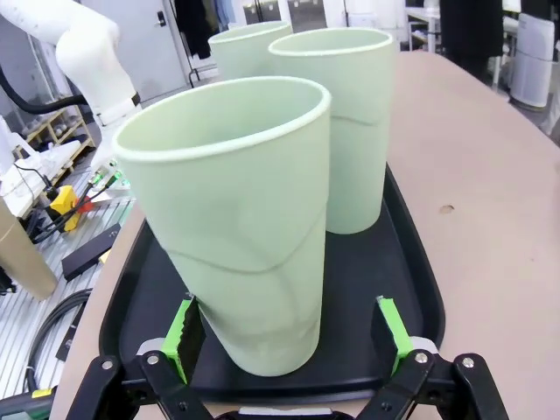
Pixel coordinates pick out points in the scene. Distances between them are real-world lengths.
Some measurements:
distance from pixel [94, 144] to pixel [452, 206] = 362.1 cm.
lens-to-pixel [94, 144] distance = 300.1 cm.
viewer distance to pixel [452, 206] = 28.0 cm.
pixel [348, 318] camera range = 21.1 cm.
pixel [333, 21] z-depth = 332.6 cm.
